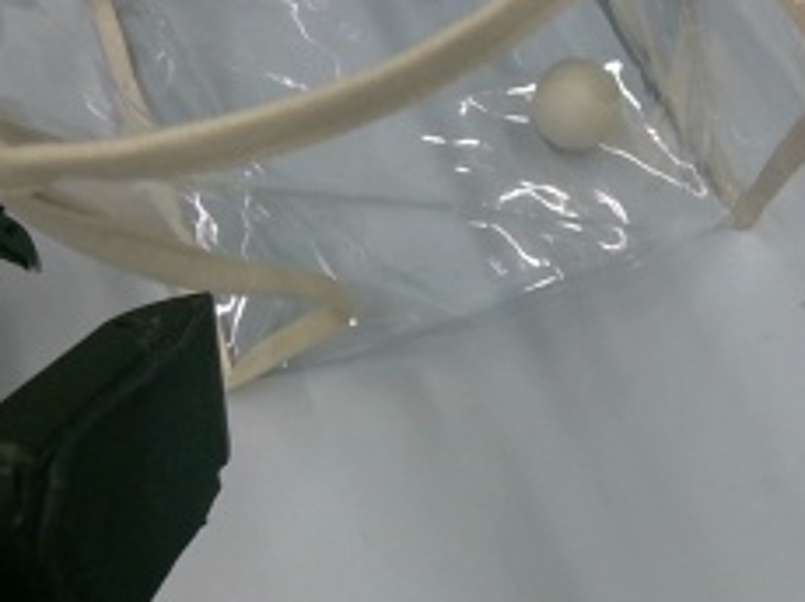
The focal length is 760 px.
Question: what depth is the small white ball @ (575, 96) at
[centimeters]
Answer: 37.1 cm.

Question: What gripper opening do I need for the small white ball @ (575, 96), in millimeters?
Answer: 44 mm.

